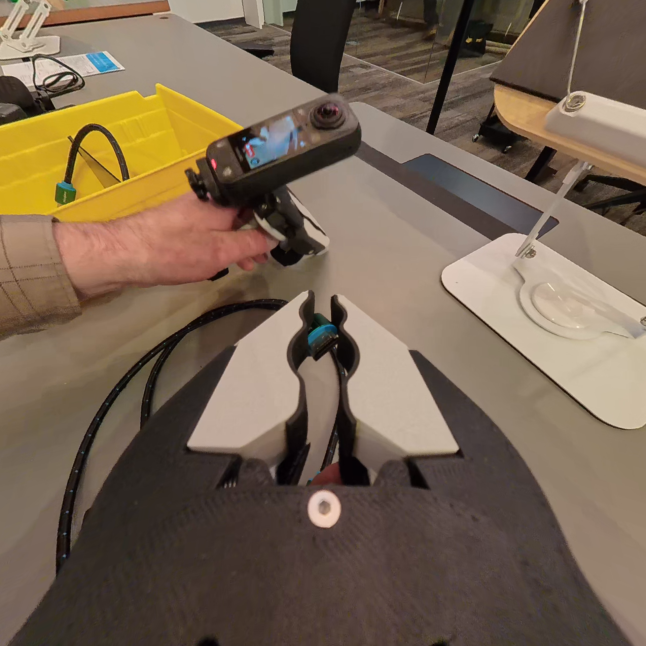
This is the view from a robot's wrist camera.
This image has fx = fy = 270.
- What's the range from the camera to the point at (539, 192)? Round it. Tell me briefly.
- The point at (539, 192) sits 17 in from the camera.
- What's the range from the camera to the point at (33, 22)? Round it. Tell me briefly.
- The point at (33, 22) sits 32 in from the camera.
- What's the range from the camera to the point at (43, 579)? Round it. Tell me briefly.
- The point at (43, 579) sits 7 in from the camera.
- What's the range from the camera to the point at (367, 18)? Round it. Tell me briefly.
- The point at (367, 18) sits 162 in from the camera.
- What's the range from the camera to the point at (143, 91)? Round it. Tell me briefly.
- The point at (143, 91) sits 27 in from the camera.
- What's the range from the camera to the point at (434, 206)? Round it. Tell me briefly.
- The point at (434, 206) sits 16 in from the camera.
